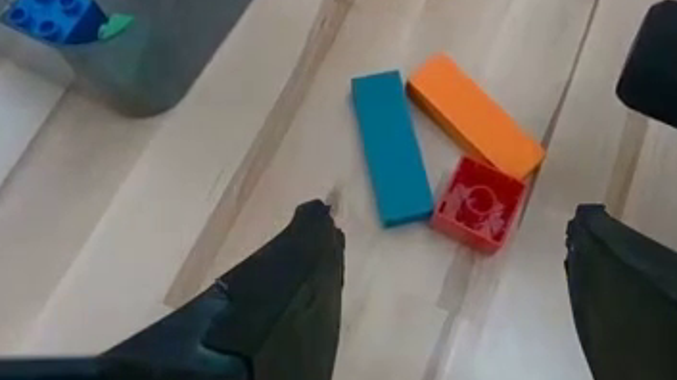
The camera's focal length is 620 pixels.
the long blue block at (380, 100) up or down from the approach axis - down
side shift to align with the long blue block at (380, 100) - left 2 cm
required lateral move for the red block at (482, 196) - right
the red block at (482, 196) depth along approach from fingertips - 15 cm
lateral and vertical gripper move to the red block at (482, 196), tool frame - right 3 cm / down 7 cm
